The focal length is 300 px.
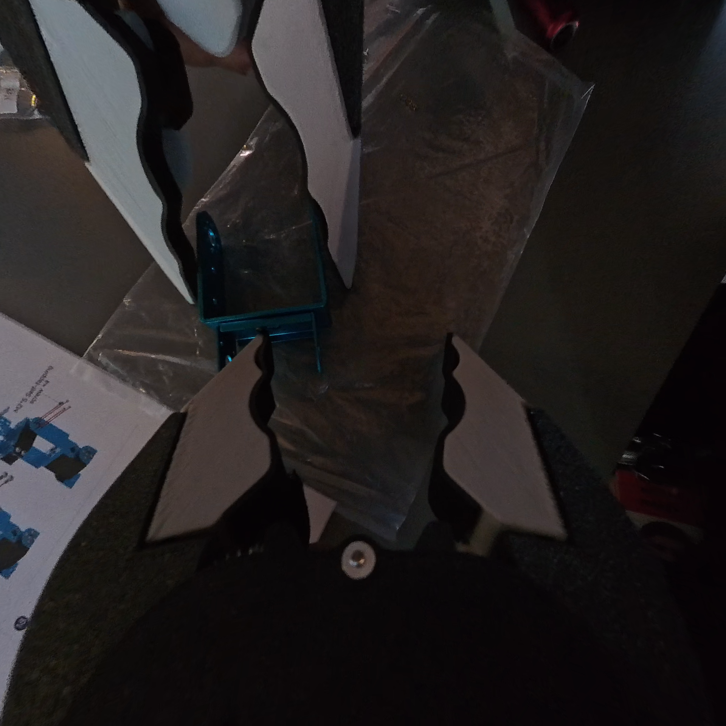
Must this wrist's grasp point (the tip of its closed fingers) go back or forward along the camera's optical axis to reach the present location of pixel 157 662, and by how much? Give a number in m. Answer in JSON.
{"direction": "back", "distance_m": 0.112}

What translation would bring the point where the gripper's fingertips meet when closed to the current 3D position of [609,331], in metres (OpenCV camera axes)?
(0.129, -0.002, 0.006)

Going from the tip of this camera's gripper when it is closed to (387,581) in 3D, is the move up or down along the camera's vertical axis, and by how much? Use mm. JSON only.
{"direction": "down", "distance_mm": 50}

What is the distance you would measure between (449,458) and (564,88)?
0.258 meters

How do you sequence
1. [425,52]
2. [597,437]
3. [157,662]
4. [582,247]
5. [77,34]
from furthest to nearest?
1. [425,52]
2. [582,247]
3. [597,437]
4. [77,34]
5. [157,662]

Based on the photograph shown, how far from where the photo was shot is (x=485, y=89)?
19.5 centimetres

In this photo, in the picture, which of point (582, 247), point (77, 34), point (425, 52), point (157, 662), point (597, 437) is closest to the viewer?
point (157, 662)

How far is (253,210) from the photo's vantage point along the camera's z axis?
174 mm

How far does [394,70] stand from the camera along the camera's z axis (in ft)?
0.651

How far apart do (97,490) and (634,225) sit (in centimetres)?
31.0

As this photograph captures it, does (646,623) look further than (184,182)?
No

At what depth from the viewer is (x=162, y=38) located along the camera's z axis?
0.367 ft

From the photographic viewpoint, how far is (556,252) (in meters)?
0.169

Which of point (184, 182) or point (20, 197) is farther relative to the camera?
point (20, 197)

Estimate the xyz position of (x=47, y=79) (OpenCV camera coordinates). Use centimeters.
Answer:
(-9.8, -8.8, 9.4)

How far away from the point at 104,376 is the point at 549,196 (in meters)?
0.260

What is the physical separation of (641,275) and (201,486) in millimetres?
225

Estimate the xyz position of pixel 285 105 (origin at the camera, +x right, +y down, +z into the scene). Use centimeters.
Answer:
(-2.6, -8.7, 10.3)

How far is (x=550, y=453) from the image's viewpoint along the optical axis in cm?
7.6

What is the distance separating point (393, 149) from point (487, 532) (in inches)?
8.04

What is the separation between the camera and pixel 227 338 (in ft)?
0.458

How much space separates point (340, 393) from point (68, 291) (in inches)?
6.13

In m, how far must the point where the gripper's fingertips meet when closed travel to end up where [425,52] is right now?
0.202

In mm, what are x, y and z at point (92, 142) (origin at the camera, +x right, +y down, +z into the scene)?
(-94, -76, 106)

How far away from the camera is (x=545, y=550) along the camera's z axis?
57 mm

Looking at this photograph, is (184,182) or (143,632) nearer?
(143,632)

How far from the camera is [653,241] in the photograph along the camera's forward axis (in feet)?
0.562
